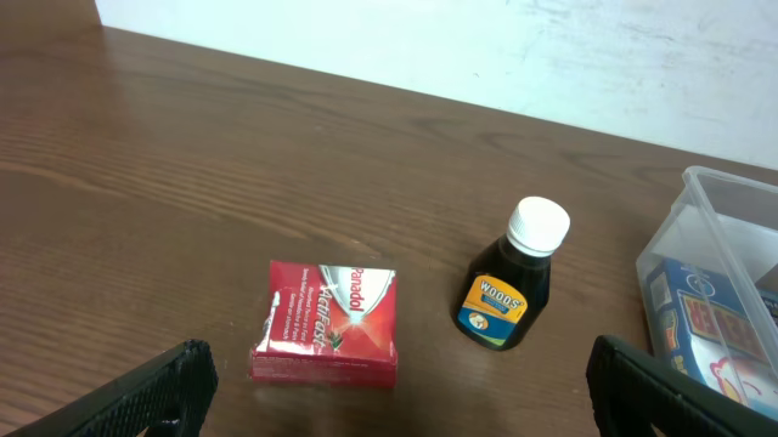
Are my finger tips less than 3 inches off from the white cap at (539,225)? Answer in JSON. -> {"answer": false}
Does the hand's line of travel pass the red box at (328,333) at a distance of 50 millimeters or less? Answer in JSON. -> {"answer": false}
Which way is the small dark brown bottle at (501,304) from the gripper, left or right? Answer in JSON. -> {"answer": "right"}
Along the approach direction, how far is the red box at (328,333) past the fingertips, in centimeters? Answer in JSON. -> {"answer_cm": 10.9}
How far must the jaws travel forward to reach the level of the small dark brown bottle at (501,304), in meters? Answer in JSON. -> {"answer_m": 0.128}
